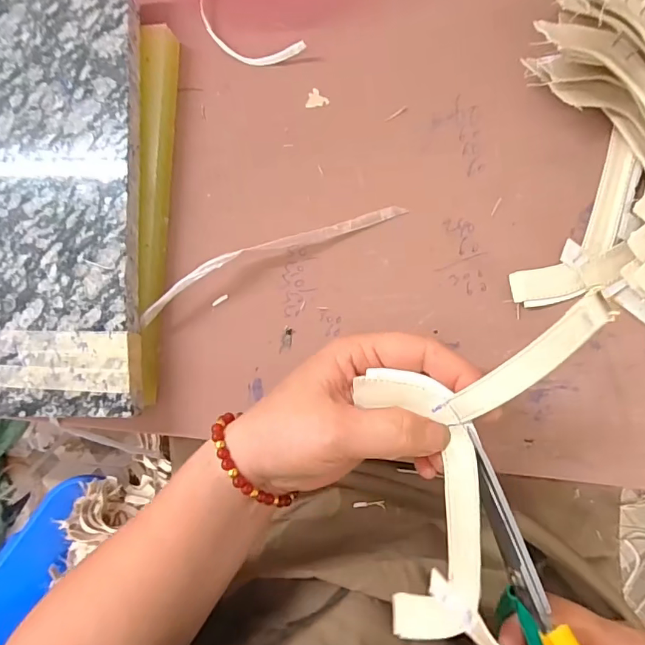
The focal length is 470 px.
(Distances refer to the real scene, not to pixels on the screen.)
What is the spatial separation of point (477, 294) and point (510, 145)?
0.313ft

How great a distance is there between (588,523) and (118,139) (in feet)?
1.558

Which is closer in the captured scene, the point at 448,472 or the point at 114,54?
the point at 448,472

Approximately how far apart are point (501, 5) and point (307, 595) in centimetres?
40.3

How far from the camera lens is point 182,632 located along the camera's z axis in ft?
0.883

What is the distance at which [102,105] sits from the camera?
301mm

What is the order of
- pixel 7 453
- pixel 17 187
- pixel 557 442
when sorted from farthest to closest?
pixel 7 453 → pixel 17 187 → pixel 557 442

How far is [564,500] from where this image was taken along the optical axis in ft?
1.271

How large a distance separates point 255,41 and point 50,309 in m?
0.227

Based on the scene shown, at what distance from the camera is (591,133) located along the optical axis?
28.1 centimetres

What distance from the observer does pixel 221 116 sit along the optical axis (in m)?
0.323

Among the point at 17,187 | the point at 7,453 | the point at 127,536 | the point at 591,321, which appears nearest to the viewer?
the point at 591,321

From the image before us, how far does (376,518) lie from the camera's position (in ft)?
1.148

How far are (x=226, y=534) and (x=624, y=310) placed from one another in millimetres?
260

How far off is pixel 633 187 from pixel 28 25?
39.9 centimetres

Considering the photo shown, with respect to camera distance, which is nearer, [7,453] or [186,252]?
[186,252]

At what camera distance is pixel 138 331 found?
1.007 feet

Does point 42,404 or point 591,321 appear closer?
point 591,321

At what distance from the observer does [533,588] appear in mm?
215

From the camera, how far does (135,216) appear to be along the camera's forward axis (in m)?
0.306

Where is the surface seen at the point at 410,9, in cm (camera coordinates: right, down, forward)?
(5.7, -20.3, 30.1)

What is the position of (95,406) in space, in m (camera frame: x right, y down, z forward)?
(-0.146, 0.054, 0.300)

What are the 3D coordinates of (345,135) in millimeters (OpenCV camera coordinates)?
(16, -126, 313)
